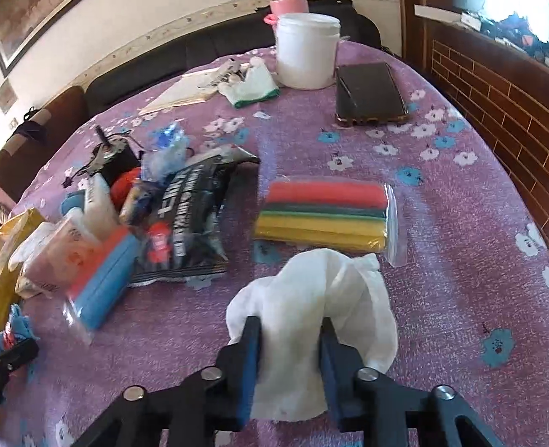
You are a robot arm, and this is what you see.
**What's the camera's distance to the point at (183,206), in cm? Leave out the unit.**
15.6

**i need the depth for the point at (405,240)
Measure in cm. Leave out the unit.**
15.1

**Estimate how far from the lens the point at (188,250) is. Measure in cm. Leave out the unit.**
14.4

**Does the point at (382,326) lie farther from the camera than the point at (400,100)? Reply YES or NO.**
NO

**Given the point at (153,66) and the point at (300,211), return the one farther from the camera.**
point at (153,66)

